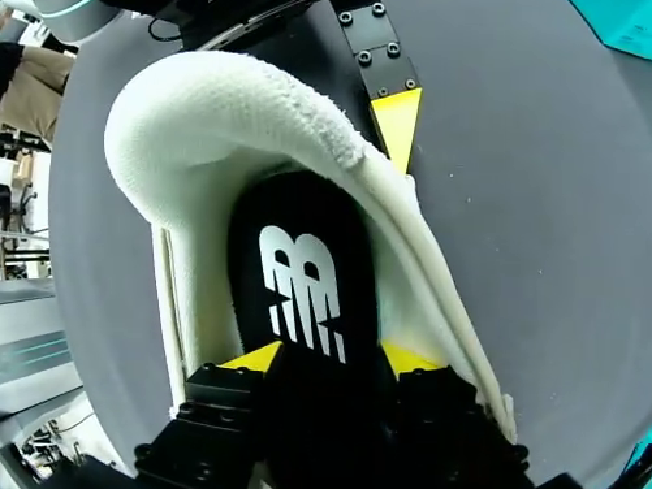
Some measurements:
[INFO] excess range of the surface at (x=158, y=330) relative to the surface at (x=565, y=254) (mm): 58
[INFO] depth of the surface at (x=516, y=165) (mm): 118
[INFO] estimated depth of the surface at (x=147, y=323) (mm): 172
[INFO] lens-to-surface at (x=134, y=425) distance (mm): 189
[INFO] straight-line distance the surface at (x=134, y=425) to the surface at (x=125, y=298) (mm): 155
[INFO] the surface at (x=125, y=298) camera distance (mm): 178
[INFO] the surface at (x=439, y=189) distance from viewpoint (mm): 128
